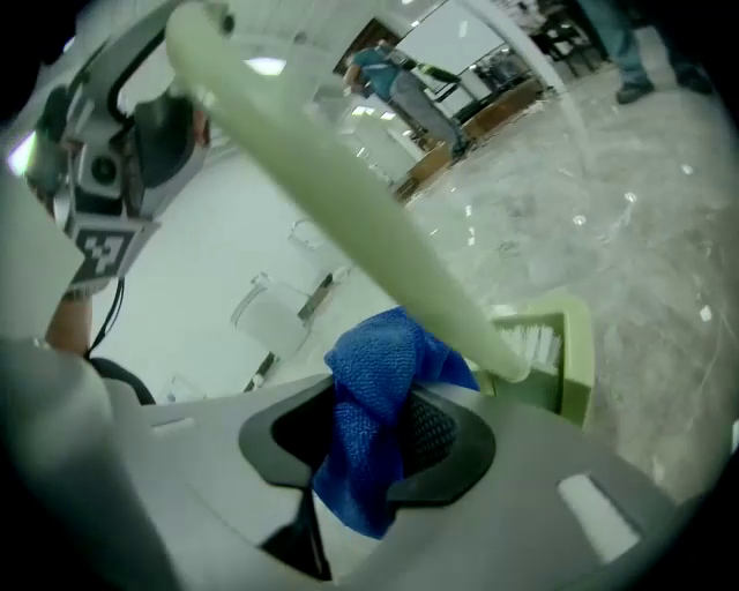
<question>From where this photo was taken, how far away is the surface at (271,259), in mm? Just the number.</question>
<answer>1928</answer>
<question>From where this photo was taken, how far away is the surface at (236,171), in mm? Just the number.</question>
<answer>1844</answer>
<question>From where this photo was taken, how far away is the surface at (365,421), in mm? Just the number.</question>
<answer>71</answer>
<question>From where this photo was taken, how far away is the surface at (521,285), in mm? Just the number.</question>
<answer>224</answer>
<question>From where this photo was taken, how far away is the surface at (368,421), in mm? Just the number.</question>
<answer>71</answer>
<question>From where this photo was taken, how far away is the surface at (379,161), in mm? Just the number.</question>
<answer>3986</answer>
